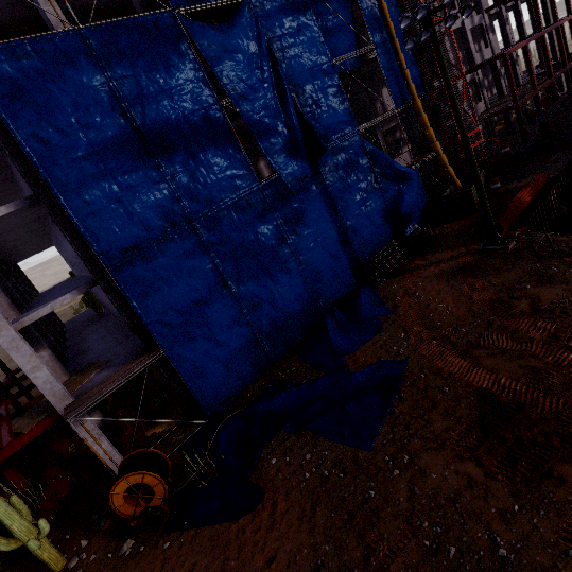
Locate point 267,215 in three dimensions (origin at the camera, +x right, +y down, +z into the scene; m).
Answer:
(-0.91, -3.52, 16.77)

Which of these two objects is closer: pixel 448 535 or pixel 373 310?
pixel 448 535

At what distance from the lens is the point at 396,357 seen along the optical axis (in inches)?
535

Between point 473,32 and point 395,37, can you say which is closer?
point 395,37

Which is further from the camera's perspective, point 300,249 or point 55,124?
point 300,249

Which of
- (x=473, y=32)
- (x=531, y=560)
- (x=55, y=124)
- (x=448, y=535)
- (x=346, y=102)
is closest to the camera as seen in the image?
(x=531, y=560)

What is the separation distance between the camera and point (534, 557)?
6.83m

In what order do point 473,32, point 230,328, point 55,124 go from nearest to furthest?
point 55,124, point 230,328, point 473,32

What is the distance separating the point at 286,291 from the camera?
57.5 feet

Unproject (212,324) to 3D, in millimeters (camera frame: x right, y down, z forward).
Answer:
(-3325, 1696, 15361)

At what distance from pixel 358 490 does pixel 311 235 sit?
39.9 feet

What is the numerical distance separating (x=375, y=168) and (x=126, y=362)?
699 inches

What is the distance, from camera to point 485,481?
8.40 meters

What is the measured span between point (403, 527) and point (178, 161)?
1453 centimetres

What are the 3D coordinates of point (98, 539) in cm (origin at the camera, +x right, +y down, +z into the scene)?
(-673, 903, 1236)

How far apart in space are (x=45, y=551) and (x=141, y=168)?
14.0 meters

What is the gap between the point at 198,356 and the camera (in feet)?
49.4

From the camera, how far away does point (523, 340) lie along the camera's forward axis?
11462 mm

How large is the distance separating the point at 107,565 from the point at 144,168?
1396 cm

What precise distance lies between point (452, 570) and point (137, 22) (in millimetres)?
19754

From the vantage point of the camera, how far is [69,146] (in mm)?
12026

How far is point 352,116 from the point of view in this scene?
19.8 meters

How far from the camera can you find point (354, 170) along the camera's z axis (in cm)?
2002
